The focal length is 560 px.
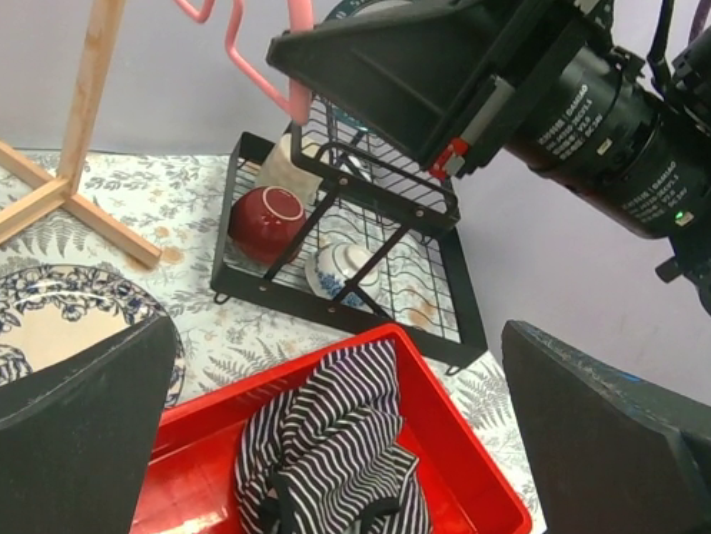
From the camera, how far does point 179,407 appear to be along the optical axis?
19.97 inches

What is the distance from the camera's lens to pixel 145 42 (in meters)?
0.68

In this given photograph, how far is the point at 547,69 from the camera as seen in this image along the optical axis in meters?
0.22

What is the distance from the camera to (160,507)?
518mm

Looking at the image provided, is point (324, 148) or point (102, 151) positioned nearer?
point (324, 148)

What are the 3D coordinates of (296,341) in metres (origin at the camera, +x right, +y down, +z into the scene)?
(-0.077, 0.097, 0.733)

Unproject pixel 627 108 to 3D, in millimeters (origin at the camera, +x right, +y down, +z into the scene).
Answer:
(116, -67, 239)

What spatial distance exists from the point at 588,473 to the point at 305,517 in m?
0.42

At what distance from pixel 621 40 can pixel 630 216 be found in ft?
2.13

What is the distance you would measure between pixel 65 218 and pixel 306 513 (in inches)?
17.56

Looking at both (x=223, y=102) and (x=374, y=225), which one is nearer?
(x=223, y=102)

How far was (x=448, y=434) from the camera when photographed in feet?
2.29

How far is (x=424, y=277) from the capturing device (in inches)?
37.45

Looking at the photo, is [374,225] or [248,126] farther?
[374,225]

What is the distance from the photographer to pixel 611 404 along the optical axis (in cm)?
9.0

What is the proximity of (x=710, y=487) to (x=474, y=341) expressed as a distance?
795 mm

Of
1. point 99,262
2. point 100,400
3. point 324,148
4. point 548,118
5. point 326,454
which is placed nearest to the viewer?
point 100,400

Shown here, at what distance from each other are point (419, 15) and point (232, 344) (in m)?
0.52

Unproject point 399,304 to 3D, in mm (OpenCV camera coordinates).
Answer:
(69, 58, 877)

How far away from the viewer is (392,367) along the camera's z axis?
2.055ft

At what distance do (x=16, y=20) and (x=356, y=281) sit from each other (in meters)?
0.47

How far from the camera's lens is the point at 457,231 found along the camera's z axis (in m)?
0.99

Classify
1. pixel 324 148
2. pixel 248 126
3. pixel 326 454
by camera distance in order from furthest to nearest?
1. pixel 248 126
2. pixel 324 148
3. pixel 326 454
